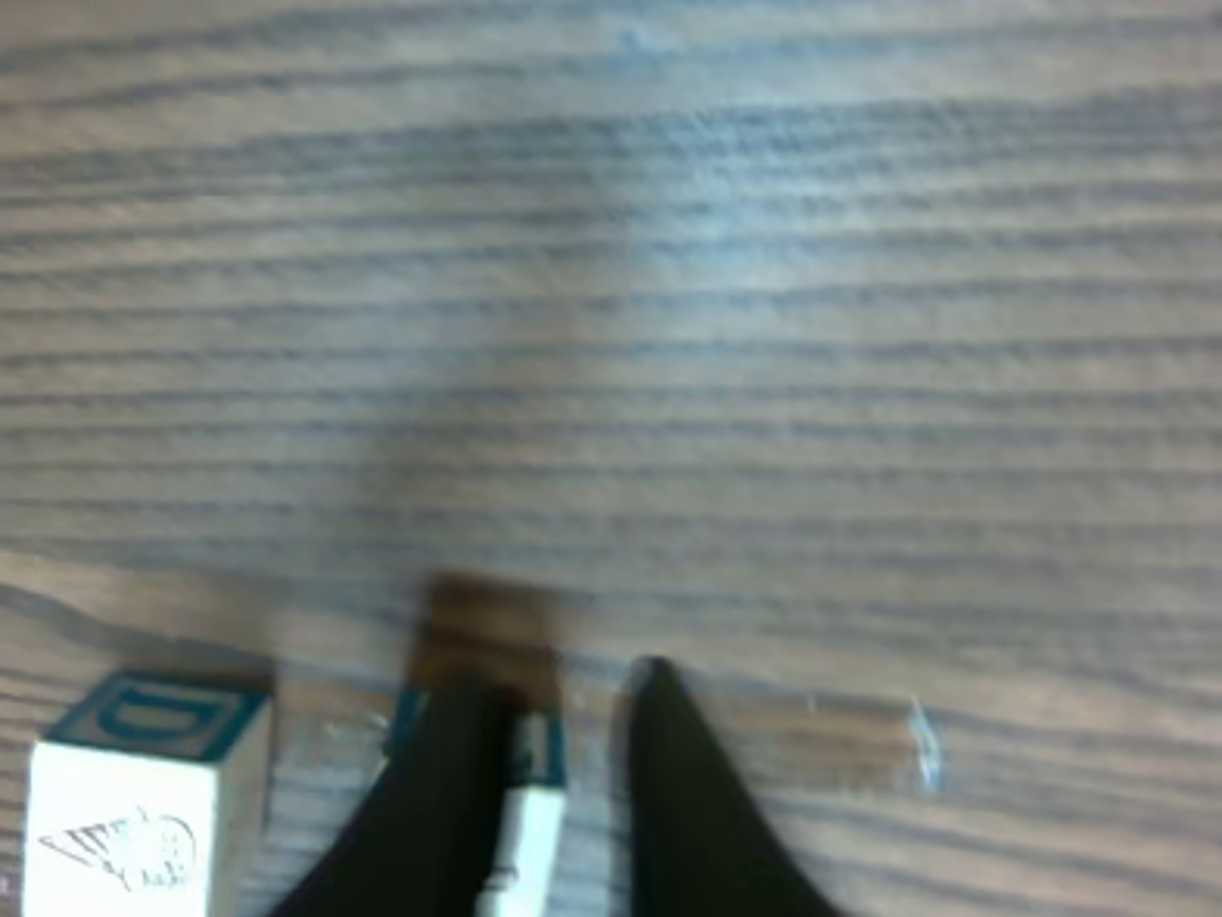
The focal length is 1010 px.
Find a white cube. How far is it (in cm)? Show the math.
Pixel: (147, 772)
Opposite edges: (28, 792), (264, 807)
Apparent span = √((264 - 28)² + (807 - 792)²) = 236 px
Physical span ≈ 3.8 cm
Distance from the camera = focal length · physical span / apparent span = 1010 · 3.8 / 236 = 16.3 cm
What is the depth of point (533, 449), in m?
0.179
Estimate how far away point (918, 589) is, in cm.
17.9
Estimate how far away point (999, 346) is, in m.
0.175
